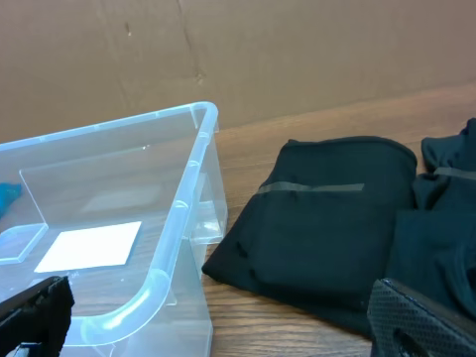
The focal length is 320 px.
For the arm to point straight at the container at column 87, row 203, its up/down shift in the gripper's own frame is 5.8 in down.
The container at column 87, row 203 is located 15.7 in from the end effector's fingertips.
